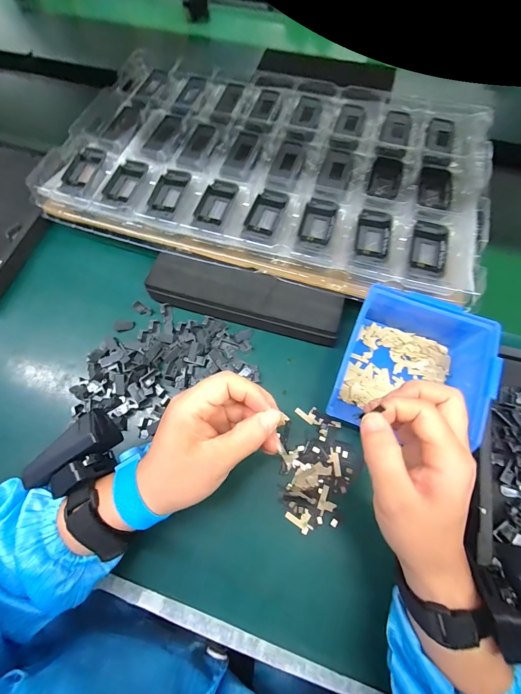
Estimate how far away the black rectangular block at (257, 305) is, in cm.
34.5
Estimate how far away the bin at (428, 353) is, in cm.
30.3
